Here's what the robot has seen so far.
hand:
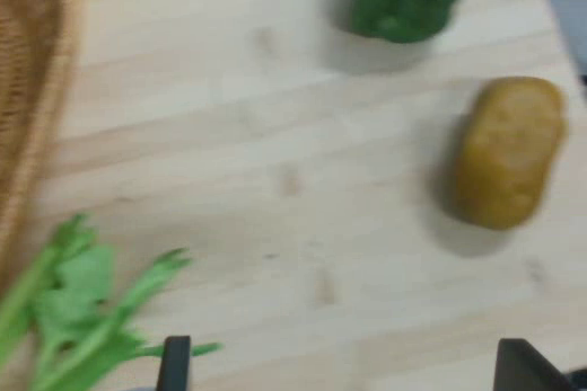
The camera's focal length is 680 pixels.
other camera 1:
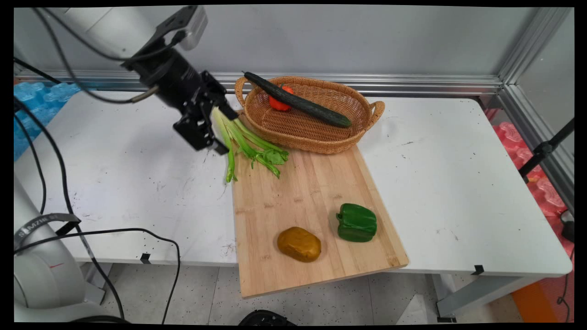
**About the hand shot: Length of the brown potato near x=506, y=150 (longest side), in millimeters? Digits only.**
90

